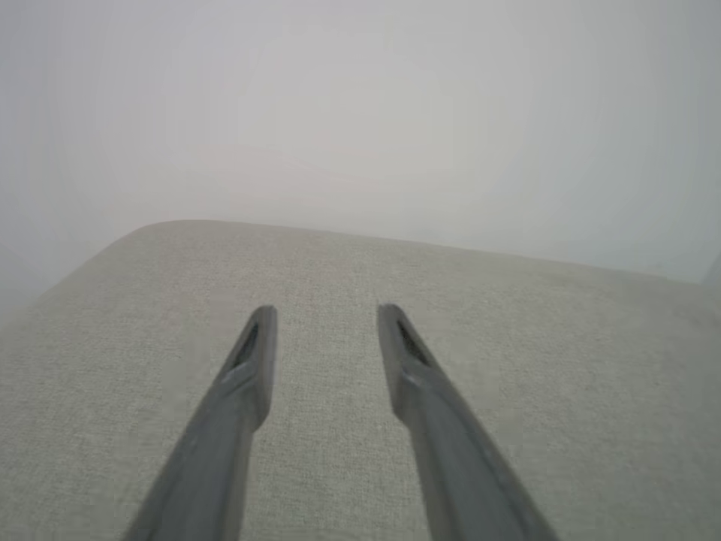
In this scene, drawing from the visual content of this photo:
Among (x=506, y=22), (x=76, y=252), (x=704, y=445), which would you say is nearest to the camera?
(x=704, y=445)

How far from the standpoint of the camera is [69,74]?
546mm

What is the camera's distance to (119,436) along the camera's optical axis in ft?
0.729

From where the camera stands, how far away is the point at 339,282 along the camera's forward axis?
397 mm

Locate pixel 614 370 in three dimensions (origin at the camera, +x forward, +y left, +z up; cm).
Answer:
(32.6, -21.1, -8.3)

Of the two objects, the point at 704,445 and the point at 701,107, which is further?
the point at 701,107

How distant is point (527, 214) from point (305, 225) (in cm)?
41.1

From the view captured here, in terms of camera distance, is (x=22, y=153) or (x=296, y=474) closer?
(x=296, y=474)

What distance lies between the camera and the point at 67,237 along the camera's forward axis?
692mm

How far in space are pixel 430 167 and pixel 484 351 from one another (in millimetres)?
413

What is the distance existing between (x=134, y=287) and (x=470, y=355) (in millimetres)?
330

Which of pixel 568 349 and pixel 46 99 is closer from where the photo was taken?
pixel 568 349

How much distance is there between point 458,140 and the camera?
63.4 cm

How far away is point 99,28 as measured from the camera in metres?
0.517

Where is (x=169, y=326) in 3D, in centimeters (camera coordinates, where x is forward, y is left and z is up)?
(31.2, 16.6, -4.9)

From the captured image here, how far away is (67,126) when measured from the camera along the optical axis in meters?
0.587

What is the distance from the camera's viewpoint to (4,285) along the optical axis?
736 mm

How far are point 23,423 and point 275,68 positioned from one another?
54.7 cm

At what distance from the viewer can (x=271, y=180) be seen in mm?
655

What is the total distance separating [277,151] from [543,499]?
58.4 cm

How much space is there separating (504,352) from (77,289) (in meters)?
0.416

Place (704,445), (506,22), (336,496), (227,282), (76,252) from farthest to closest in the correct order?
(76,252)
(506,22)
(227,282)
(704,445)
(336,496)

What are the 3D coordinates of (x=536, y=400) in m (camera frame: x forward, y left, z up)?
(0.289, -0.130, -0.096)
